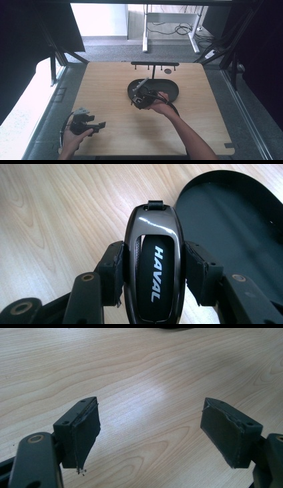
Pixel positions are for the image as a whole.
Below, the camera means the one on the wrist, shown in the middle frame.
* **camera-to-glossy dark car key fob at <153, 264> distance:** 0.084 m
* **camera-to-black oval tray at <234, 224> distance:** 0.228 m
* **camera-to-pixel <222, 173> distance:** 0.223 m
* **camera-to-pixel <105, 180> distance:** 0.238 m
